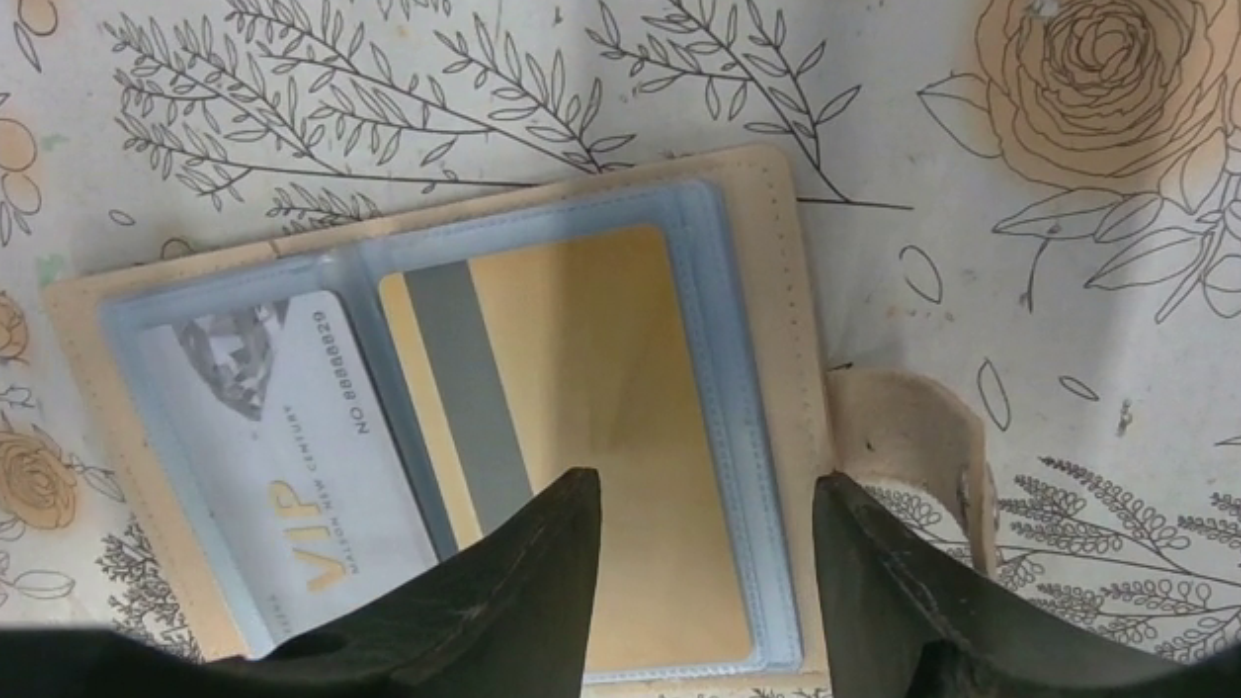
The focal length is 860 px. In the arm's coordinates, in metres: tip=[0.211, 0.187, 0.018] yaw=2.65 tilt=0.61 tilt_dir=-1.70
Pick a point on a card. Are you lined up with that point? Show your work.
Card: pixel (542, 347)
Going straight down, the gripper lands at: (717, 472)
Error right in the image ≈ -0.032 m
Error up in the image ≈ 0.022 m
Image right, in the arm's axes = (cos(yaw), sin(yaw)) = (cos(2.65), sin(2.65)) = (-0.882, 0.472)
Image up, in the arm's axes = (-sin(yaw), cos(yaw)) = (-0.472, -0.882)
Move = error right * image right + error up * image up = -0.032 * (-0.882, 0.472) + 0.022 * (-0.472, -0.882) = (0.018, -0.035) m
Target = tip + move = (0.211, 0.187) + (0.018, -0.035) = (0.229, 0.152) m
Length of the move = sqrt(0.018^2 + (-0.035)^2) = 0.039 m
Lined up (within 0.02 m)? 0.039 >= 0.02, so no
